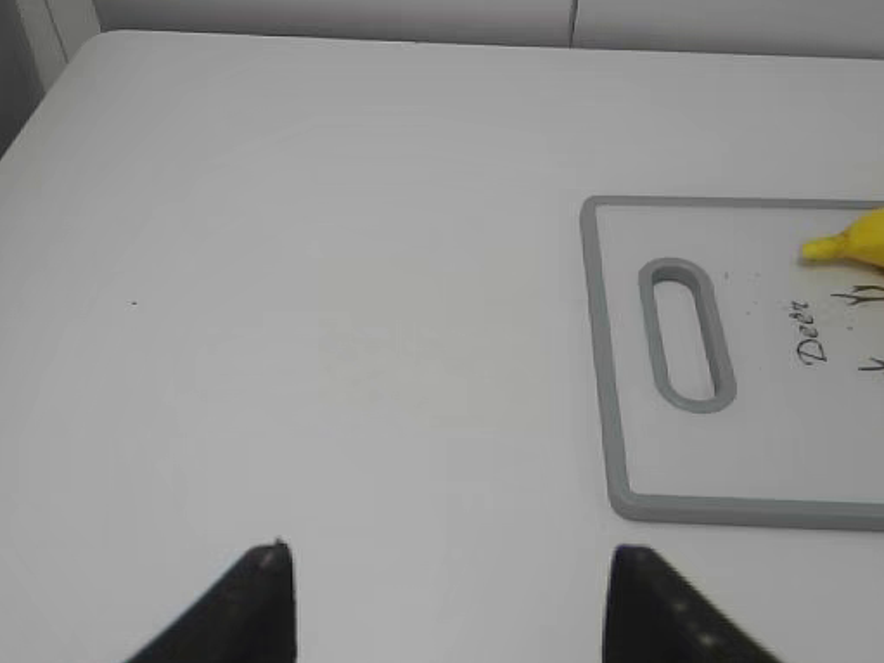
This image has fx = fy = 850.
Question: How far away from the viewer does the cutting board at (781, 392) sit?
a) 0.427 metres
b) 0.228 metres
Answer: a

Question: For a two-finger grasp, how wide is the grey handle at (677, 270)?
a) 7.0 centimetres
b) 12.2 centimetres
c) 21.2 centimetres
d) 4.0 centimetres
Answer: d

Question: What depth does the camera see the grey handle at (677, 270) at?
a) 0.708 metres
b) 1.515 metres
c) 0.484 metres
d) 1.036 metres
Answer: c

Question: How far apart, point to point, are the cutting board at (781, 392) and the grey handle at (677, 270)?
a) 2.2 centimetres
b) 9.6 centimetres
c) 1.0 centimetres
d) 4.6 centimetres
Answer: b

